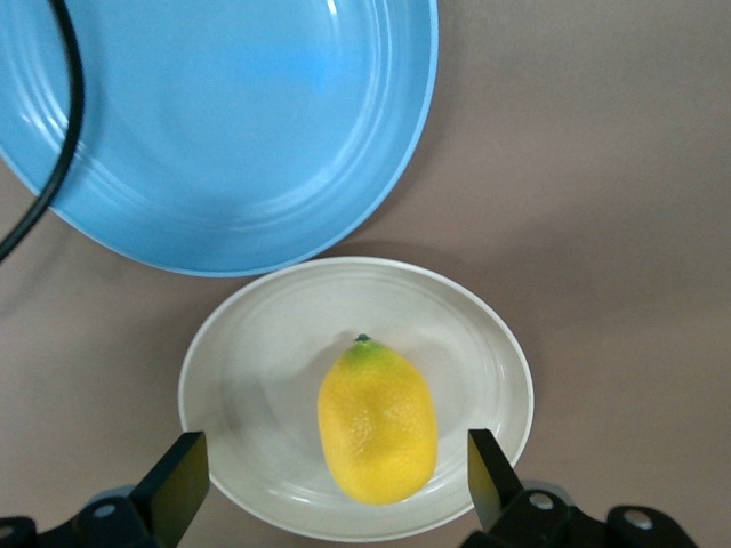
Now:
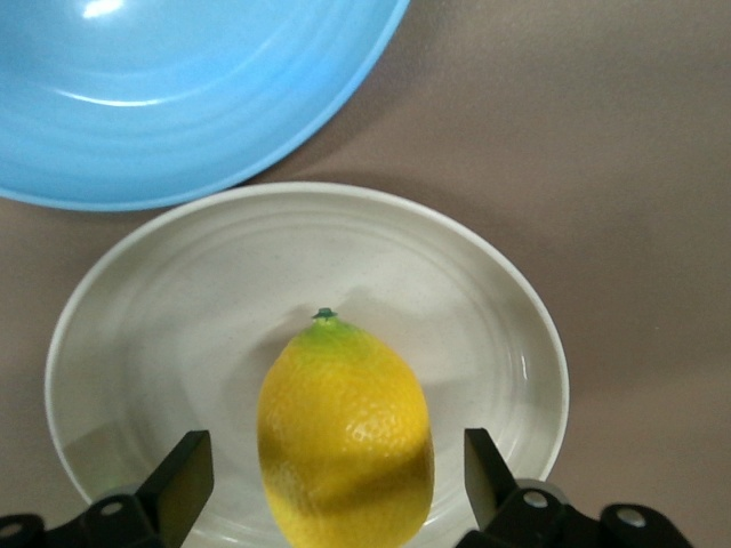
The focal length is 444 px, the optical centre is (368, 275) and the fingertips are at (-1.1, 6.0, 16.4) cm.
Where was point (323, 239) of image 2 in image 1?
[360, 285]
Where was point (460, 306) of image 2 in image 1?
[457, 330]
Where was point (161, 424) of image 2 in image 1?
[244, 414]
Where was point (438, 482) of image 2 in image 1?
[439, 459]
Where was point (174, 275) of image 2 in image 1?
[260, 312]
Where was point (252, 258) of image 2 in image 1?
[312, 299]
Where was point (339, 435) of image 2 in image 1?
[373, 417]
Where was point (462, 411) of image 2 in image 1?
[460, 404]
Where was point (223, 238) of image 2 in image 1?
[293, 288]
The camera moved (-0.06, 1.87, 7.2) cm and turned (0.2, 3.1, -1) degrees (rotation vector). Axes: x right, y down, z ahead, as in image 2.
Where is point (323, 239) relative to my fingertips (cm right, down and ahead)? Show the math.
Same point in image 1: (360, 285)
Lens distortion: small
Corrected for the turn = (360, 285) rotated by (-0.2, -3.1, 1) degrees = (336, 286)
Disparity in y = 286 - 239 = 47 px
Pixels from centre = 286 - 275 = 11 px
Depth = (focal length · move down - pixels from centre · move ahead) / disparity = (444 · 1.87 - 11 · 7.2) / 47 = (830.28 - 79.2) / 47 = 751.08 / 47 = 16.0 cm
Right of the camera = (x - centre x) · depth / focal length = (323 - 368) · 16.0 / 444 = -1.6 cm
Down from the camera = (y - centre y) · depth / focal length = (239 - 275) · 16.0 / 444 = -1.3 cm
Offset = (right, down, depth) - fingertips = (-1.6, -1.3, 16.0) - (-1.1, 6.0, 16.4) = (-0.5, -7.3, -0.4) cm
Between the fingers? no
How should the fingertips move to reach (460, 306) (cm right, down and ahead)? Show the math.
Same point in image 1: (457, 330)
Lens distortion: small
Corrected for the turn = (457, 330) rotated by (-0.2, -3.1, 1) degrees = (431, 332)
Disparity in x = 431 - 460 = -29 px
Pixels from centre = 431 - 368 = 63 px
Depth = (focal length · move right - pixels from centre · move ahead) / disparity = (444 · (-0.06) - 63 · 7.2) / (-29) = (-26.64 - 453.6) / (-29) = -480.24 / (-29) = 16.6 cm
Right of the camera = (x - centre x) · depth / focal length = (460 - 368) · 16.6 / 444 = 3.4 cm
Down from the camera = (y - centre y) · depth / focal length = (306 - 275) · 16.6 / 444 = 1.2 cm
Offset = (right, down, depth) - fingertips = (3.4, 1.2, 16.6) - (-1.1, 6.0, 16.4) = (4.5, -4.8, 0.2) cm
Between the fingers? no
